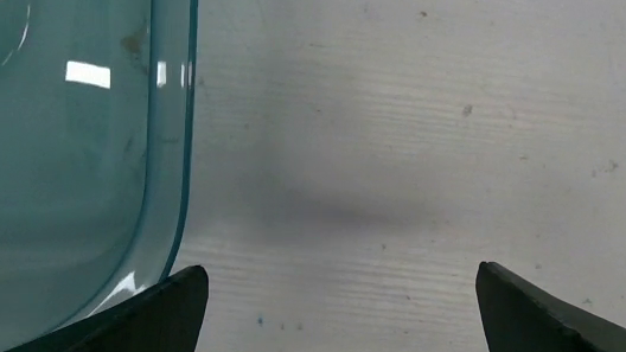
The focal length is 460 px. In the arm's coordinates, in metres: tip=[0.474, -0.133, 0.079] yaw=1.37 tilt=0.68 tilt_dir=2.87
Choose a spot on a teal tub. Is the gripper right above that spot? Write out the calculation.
Teal tub: pixel (64, 119)
Going straight down, the gripper lands at: (340, 225)
Offset right in the image ≈ -0.115 m
Offset up in the image ≈ 0.047 m
Image right, in the arm's axes = (cos(yaw), sin(yaw)) = (cos(1.37), sin(1.37)) = (0.199, 0.980)
Image up, in the arm's axes = (-sin(yaw), cos(yaw)) = (-0.980, 0.199)
Move = offset right × image right + offset up × image up = -0.115 × (0.199, 0.980) + 0.047 × (-0.980, 0.199) = (-0.069, -0.103) m
Goal = tip + move = (0.474, -0.133) + (-0.069, -0.103) = (0.405, -0.236) m
Distance to move = √((-0.069)² + (-0.103)²) = 0.124 m
Lined up (within 0.02 m)? 0.124 ≥ 0.02, so no
